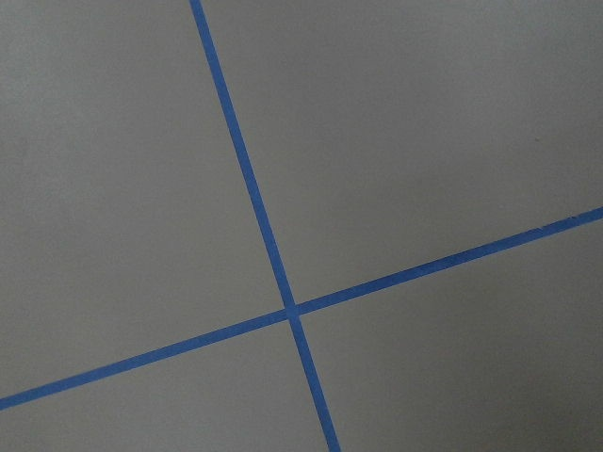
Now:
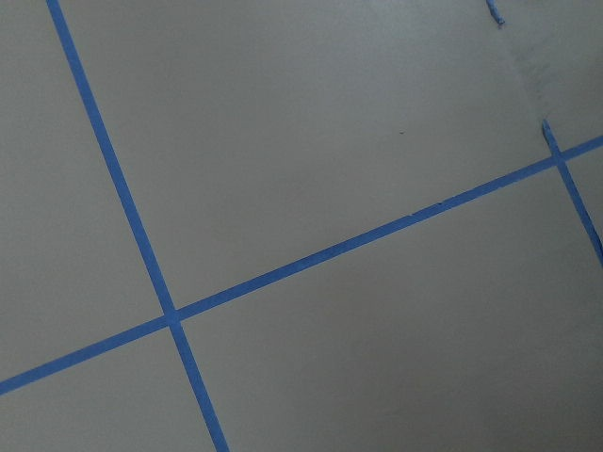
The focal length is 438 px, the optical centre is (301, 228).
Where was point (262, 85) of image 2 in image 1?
[392, 86]
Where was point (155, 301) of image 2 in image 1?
[277, 295]
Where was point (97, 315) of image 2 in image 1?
[225, 303]
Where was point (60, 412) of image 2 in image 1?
[189, 388]
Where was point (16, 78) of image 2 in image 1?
[161, 77]
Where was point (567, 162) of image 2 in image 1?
out of view
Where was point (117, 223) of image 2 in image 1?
[246, 219]
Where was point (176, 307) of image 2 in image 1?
[296, 302]
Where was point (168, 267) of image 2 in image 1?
[290, 264]
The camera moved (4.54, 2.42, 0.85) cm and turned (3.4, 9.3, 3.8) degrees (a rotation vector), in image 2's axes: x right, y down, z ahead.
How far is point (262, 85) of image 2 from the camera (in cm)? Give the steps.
Match in image 1: (392, 86)
Lens distortion: small
With the camera's turn undone = (392, 86) rotated by (-3.4, -9.3, -3.8) degrees = (310, 113)
Shift in x = 310 - 262 = 48 px
Pixels from centre = 310 - 301 = 9 px
Depth = (focal length * move right - pixels from centre * move ahead) / shift = (438 * 4.54 - 9 * 0.85) / 48 = (1988.52 - 7.65) / 48 = 1980.87 / 48 = 41.3 cm
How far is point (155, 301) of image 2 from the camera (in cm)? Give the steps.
Match in image 1: (277, 295)
Lens distortion: small
With the camera's turn undone = (277, 295) rotated by (-3.4, -9.3, -3.8) degrees = (209, 328)
Shift in x = 209 - 155 = 54 px
Pixels from centre = 209 - 301 = -92 px
Depth = (focal length * move right - pixels from centre * move ahead) / shift = (438 * 4.54 - (-92) * 0.85) / 54 = (1988.52 - (-78.2)) / 54 = 2066.72 / 54 = 38.3 cm
